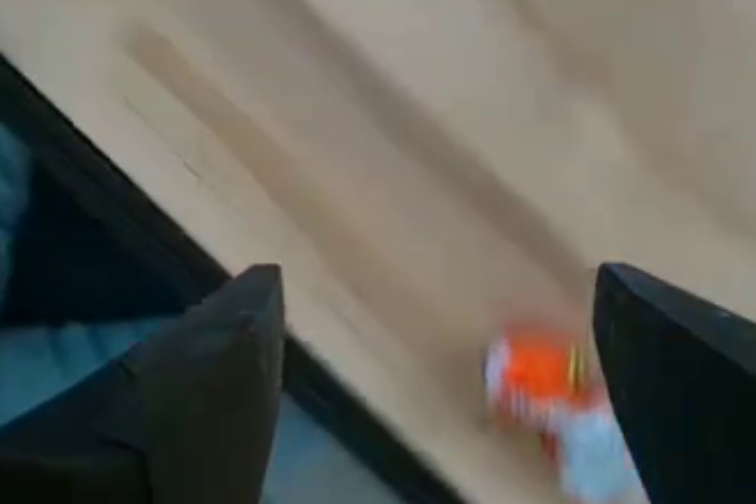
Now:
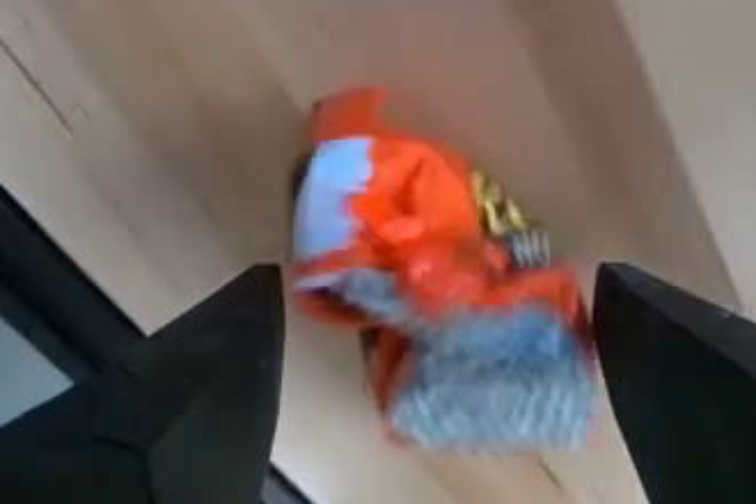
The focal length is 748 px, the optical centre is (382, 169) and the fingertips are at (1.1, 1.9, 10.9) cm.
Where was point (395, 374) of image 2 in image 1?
[550, 457]
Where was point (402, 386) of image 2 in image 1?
[554, 461]
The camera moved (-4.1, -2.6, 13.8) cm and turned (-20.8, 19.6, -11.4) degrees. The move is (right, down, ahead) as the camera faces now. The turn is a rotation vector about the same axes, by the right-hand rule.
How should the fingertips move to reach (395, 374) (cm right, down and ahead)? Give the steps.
In image 1: (550, 457)
Lens distortion: small
With the camera's turn undone = (550, 457) rotated by (20.8, -19.6, 11.4) degrees = (258, 171)
Parallax in y = 171 - 374 = -203 px
Pixels from centre = 171 - 169 = 2 px
Depth = (focal length * move down - pixels from centre * move ahead) / parallax = (748 * (-2.6) - 2 * 13.8) / (-203) = (-1944.8 - 27.6) / (-203) = -1972.4 / (-203) = 9.7 cm
Right of the camera = (x - centre x) * depth / focal length = (395 - 382) * 9.7 / 748 = 0.2 cm
Down from the camera = (y - centre y) * depth / focal length = (374 - 169) * 9.7 / 748 = 2.7 cm
Offset = (right, down, depth) - fingertips = (0.2, 2.7, 9.7) - (1.1, 1.9, 10.9) = (-0.9, 0.8, -1.2) cm
Between the fingers? yes
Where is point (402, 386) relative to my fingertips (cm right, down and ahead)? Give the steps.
In image 1: (554, 461)
Lens distortion: small
With the camera's turn undone = (554, 461) rotated by (20.8, -19.6, 11.4) degrees = (261, 175)
Parallax in y = 175 - 386 = -211 px
Pixels from centre = 175 - 169 = 6 px
Depth = (focal length * move down - pixels from centre * move ahead) / parallax = (748 * (-2.6) - 6 * 13.8) / (-211) = (-1944.8 - 82.8) / (-211) = -2027.6 / (-211) = 9.6 cm
Right of the camera = (x - centre x) * depth / focal length = (402 - 382) * 9.6 / 748 = 0.3 cm
Down from the camera = (y - centre y) * depth / focal length = (386 - 169) * 9.6 / 748 = 2.8 cm
Offset = (right, down, depth) - fingertips = (0.3, 2.8, 9.6) - (1.1, 1.9, 10.9) = (-0.8, 0.9, -1.3) cm
Between the fingers? yes
